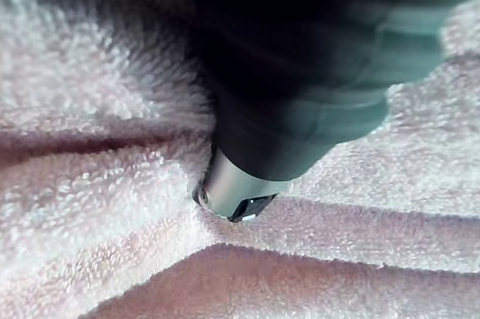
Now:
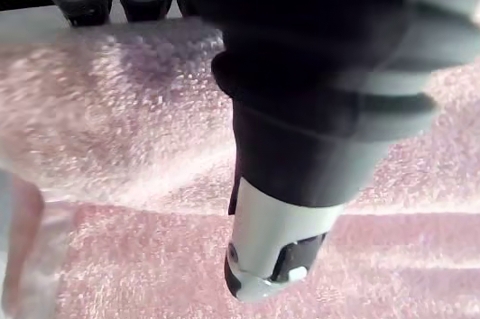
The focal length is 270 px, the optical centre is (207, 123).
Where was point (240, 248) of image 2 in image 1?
moved
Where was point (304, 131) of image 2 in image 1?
on the gripper
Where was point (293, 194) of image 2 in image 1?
on the gripper
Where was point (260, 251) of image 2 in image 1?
moved
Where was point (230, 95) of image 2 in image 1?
on the gripper
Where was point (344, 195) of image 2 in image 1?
on the gripper
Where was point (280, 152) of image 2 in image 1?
on the gripper
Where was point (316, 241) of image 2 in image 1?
on the gripper
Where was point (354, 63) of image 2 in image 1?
on the gripper
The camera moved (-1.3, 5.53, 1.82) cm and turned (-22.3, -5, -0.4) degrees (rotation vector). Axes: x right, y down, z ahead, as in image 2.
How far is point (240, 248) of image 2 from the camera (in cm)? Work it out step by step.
Match in image 1: it moved, so can't triangulate
Depth ~ 8.0 cm
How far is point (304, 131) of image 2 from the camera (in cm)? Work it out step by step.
Match in image 1: it moves with the camera, so can't triangulate
Depth ~ 5.1 cm
